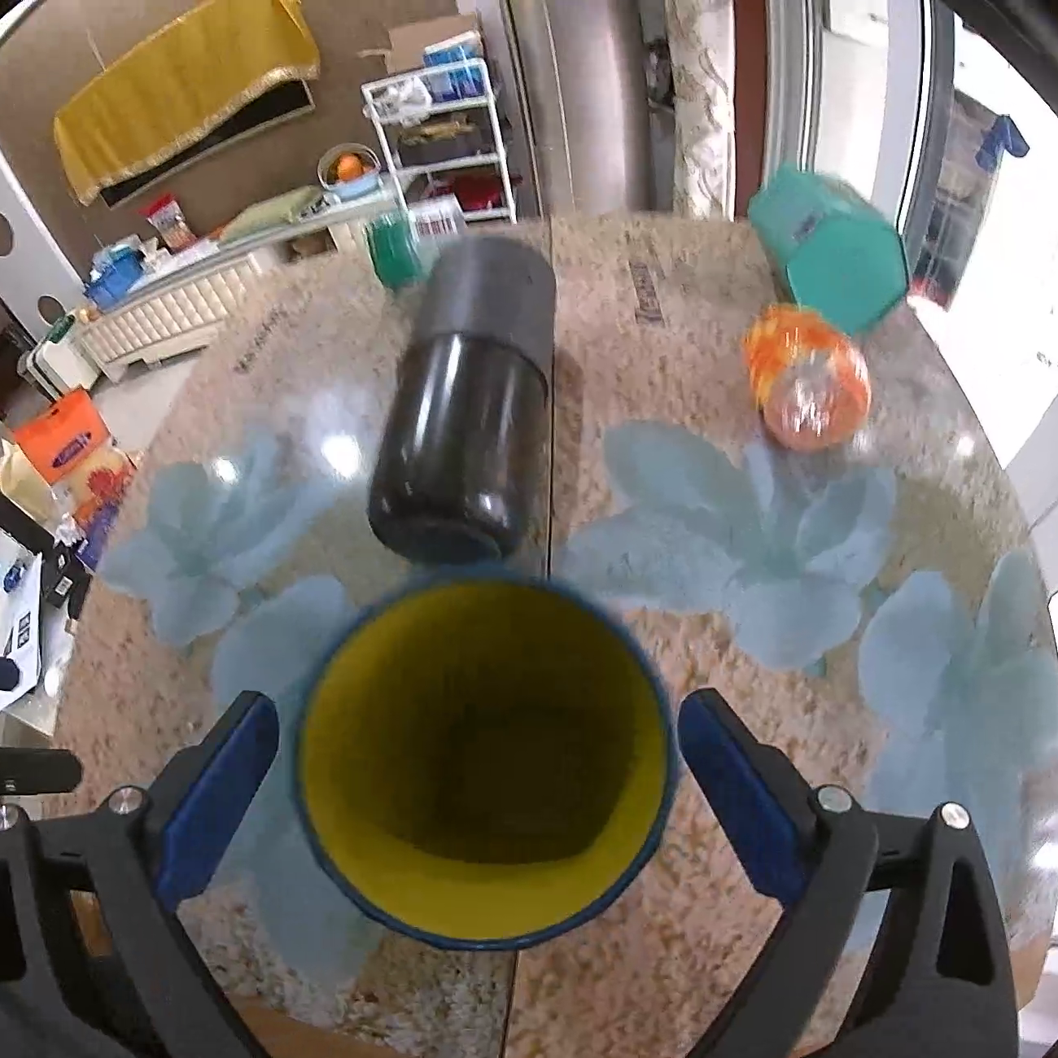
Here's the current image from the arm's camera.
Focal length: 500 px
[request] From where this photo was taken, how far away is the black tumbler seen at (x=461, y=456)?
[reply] 192 mm
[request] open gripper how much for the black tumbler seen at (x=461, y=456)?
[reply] 70 mm
